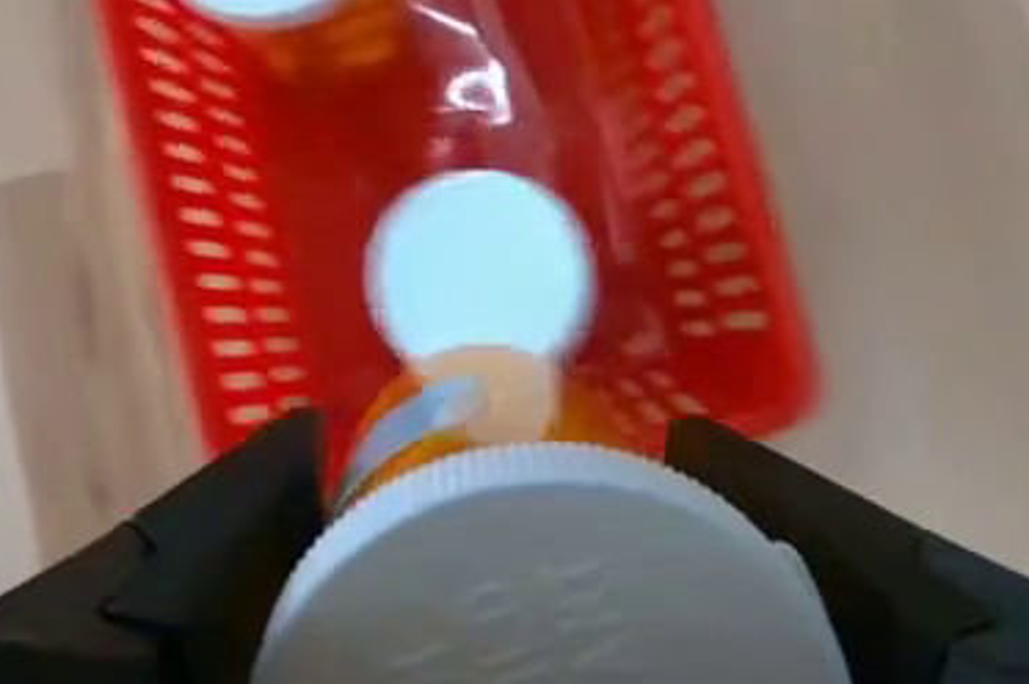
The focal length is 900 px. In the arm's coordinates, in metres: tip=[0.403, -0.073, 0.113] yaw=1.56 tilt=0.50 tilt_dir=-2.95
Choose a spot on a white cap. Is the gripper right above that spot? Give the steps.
White cap: at (547, 632)
Spot straight below the gripper: (510, 462)
Offset right in the picture ≈ 0.003 m
Offset up in the picture ≈ -0.011 m
Picture right, in the arm's axes = (cos(yaw), sin(yaw)) = (cos(1.56), sin(1.56)) = (0.011, 1.000)
Picture up, in the arm's axes = (-sin(yaw), cos(yaw)) = (-1.000, 0.011)
Move = offset right × picture right + offset up × picture up = 0.003 × (0.011, 1.000) + (-0.011) × (-1.000, 0.011) = (0.011, 0.003) m
Goal = tip + move = (0.403, -0.073) + (0.011, 0.003) = (0.414, -0.070) m
Distance to move = √(0.011² + 0.003²) = 0.011 m
Lined up (within 0.02 m)? 0.011 < 0.02, so yes
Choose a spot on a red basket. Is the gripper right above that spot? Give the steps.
Red basket: at (191, 117)
Spot straight below the gripper: (510, 462)
Offset right in the picture ≈ -0.069 m
Offset up in the picture ≈ 0.070 m
Picture right, in the arm's axes = (cos(yaw), sin(yaw)) = (cos(1.56), sin(1.56)) = (0.011, 1.000)
Picture up, in the arm's axes = (-sin(yaw), cos(yaw)) = (-1.000, 0.011)
Move = offset right × picture right + offset up × picture up = -0.069 × (0.011, 1.000) + 0.070 × (-1.000, 0.011) = (-0.071, -0.068) m
Goal = tip + move = (0.403, -0.073) + (-0.071, -0.068) = (0.332, -0.141) m
Distance to move = √((-0.071)² + (-0.068)²) = 0.098 m
Lined up (within 0.02 m)? 0.098 ≥ 0.02, so no
